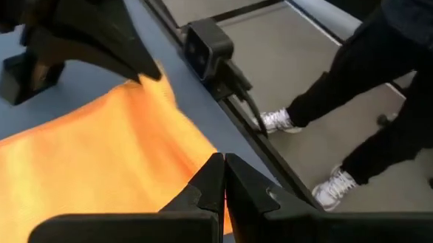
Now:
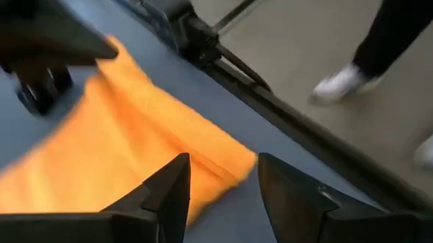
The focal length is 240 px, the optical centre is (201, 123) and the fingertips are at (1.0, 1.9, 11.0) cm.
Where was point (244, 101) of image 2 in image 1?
[249, 143]
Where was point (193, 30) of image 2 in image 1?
[224, 69]
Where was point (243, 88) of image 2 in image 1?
[250, 131]
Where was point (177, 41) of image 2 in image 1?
[207, 72]
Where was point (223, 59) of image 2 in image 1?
[235, 97]
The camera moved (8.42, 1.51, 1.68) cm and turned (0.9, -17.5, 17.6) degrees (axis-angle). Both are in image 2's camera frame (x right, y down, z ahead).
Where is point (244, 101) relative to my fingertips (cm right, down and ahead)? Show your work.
Match in image 1: (249, 143)
Lens distortion: small
With the camera's turn undone = (249, 143) rotated by (-0.9, 17.5, -17.6) degrees = (337, 120)
Disparity in x = 337 - 244 = 93 px
Pixels from centre = 337 - 201 = 136 px
Depth = (focal length * move right - pixels from centre * move ahead) / disparity = (240 * 8.42 - 136 * 1.68) / 93 = (2020.8 - 228.48) / 93 = 1792.32 / 93 = 19.3 cm
Right of the camera = (x - centre x) * depth / focal length = (244 - 201) * 19.3 / 240 = 3.5 cm
Down from the camera = (y - centre y) * depth / focal length = (101 - 123) * 19.3 / 240 = -1.8 cm
Offset = (right, down, depth) - fingertips = (3.5, -1.8, 19.3) - (1.0, 1.9, 11.0) = (2.5, -3.7, 8.3) cm
Is that point where the fingertips would close? no
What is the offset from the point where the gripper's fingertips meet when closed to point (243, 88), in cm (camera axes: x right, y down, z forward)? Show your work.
Match in image 1: (250, 131)
Lens distortion: small
With the camera's turn undone = (250, 131) rotated by (-0.9, 17.5, -17.6) degrees = (334, 107)
Disparity in x = 334 - 243 = 91 px
Pixels from centre = 334 - 201 = 133 px
Depth = (focal length * move right - pixels from centre * move ahead) / disparity = (240 * 8.42 - 133 * 1.68) / 91 = (2020.8 - 223.44) / 91 = 1797.36 / 91 = 19.8 cm
Right of the camera = (x - centre x) * depth / focal length = (243 - 201) * 19.8 / 240 = 3.5 cm
Down from the camera = (y - centre y) * depth / focal length = (88 - 123) * 19.8 / 240 = -2.9 cm
Offset = (right, down, depth) - fingertips = (3.5, -2.9, 19.8) - (1.0, 1.9, 11.0) = (2.5, -4.8, 8.8) cm
Is that point where the fingertips would close? no
